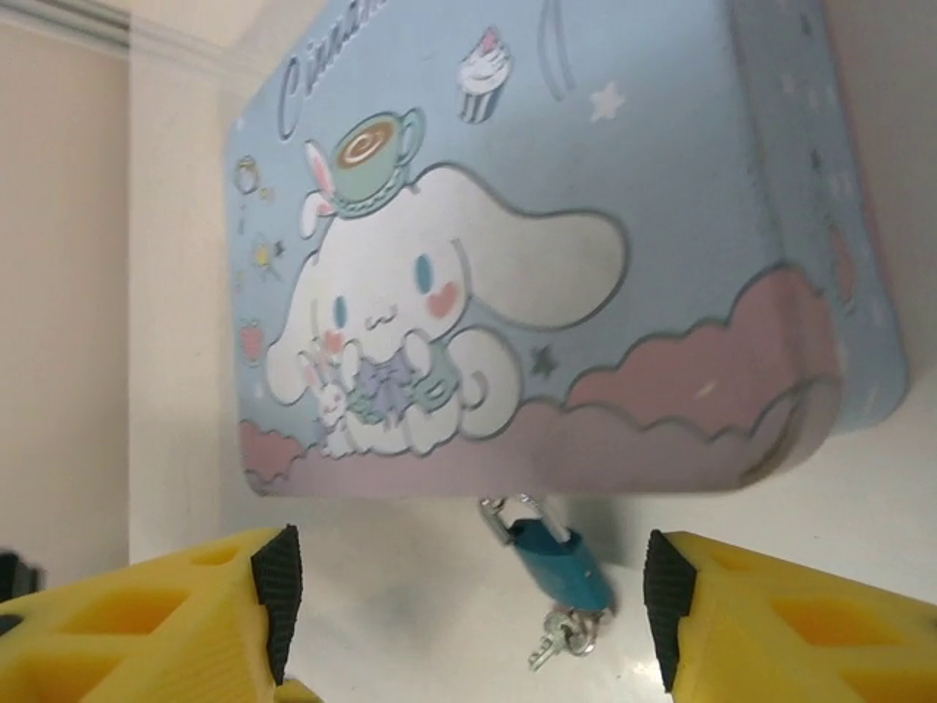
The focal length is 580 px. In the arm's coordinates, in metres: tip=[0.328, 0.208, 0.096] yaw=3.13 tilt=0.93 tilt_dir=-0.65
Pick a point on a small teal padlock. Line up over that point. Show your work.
Small teal padlock: at (557, 566)
Where the gripper would land: (706, 487)
Offset right in the image ≈ -0.033 m
Offset up in the image ≈ -0.023 m
Image right, in the arm's axes = (cos(yaw), sin(yaw)) = (cos(3.13), sin(3.13)) = (-1.000, 0.012)
Image up, in the arm's axes = (-sin(yaw), cos(yaw)) = (-0.012, -1.000)
Move = offset right × image right + offset up × image up = -0.033 × (-1.000, 0.012) + (-0.023) × (-0.012, -1.000) = (0.033, 0.023) m
New position = tip + move = (0.328, 0.208) + (0.033, 0.023) = (0.361, 0.231) m
Distance to move = √(0.033² + 0.023²) = 0.040 m
Lined up to begin with (within 0.02 m)? 0.040 ≥ 0.02, so no
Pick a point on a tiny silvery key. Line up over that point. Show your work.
Tiny silvery key: at (564, 639)
Where the gripper would land: (706, 487)
Offset right in the image ≈ -0.047 m
Offset up in the image ≈ -0.056 m
Image right, in the arm's axes = (cos(yaw), sin(yaw)) = (cos(3.13), sin(3.13)) = (-1.000, 0.012)
Image up, in the arm's axes = (-sin(yaw), cos(yaw)) = (-0.012, -1.000)
Move = offset right × image right + offset up × image up = -0.047 × (-1.000, 0.012) + (-0.056) × (-0.012, -1.000) = (0.048, 0.055) m
New position = tip + move = (0.328, 0.208) + (0.048, 0.055) = (0.376, 0.263) m
Distance to move = √(0.048² + 0.055²) = 0.073 m
Lined up to begin with (within 0.02 m)? 0.073 ≥ 0.02, so no
